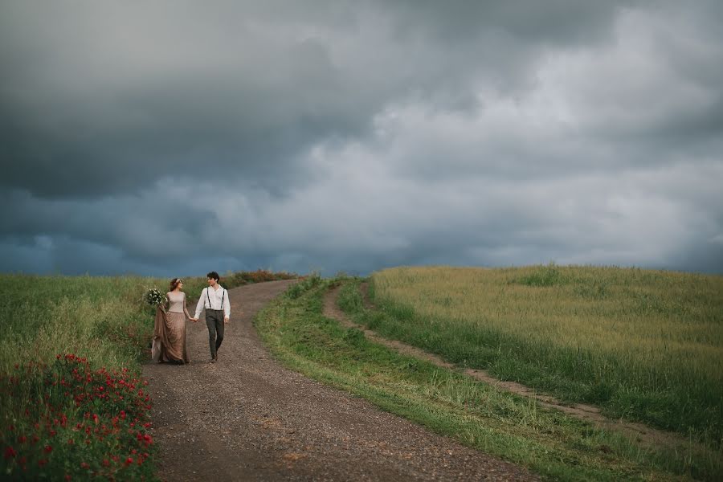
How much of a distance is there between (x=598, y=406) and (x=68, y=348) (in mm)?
14148

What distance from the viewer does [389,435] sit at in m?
9.59

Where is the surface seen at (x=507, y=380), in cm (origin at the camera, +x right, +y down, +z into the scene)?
(477, 456, 1634)

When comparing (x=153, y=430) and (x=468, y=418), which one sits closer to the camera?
(x=153, y=430)

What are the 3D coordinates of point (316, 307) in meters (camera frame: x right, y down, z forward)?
(-2.66, 3.88, 29.25)

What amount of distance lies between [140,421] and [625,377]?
13.0 m

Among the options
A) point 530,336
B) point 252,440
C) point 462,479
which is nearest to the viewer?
point 462,479

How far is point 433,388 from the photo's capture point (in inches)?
590

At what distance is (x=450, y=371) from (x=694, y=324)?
1165cm

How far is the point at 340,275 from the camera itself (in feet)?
130

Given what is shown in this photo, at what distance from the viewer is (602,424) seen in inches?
483

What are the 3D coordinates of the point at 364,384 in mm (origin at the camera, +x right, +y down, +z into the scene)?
(85, 4357, 15172)

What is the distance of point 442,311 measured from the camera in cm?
2377

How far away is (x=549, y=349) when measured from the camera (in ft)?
56.0

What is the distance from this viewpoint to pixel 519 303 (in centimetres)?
2564

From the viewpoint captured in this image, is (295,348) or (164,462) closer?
(164,462)

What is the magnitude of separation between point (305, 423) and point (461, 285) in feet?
76.7

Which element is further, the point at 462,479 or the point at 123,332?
the point at 123,332

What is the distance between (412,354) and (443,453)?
11.0 meters

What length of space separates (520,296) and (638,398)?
49.7 feet

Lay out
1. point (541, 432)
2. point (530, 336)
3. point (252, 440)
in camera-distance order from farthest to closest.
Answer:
1. point (530, 336)
2. point (541, 432)
3. point (252, 440)

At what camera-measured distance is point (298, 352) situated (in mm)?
20844

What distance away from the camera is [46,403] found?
9031 millimetres
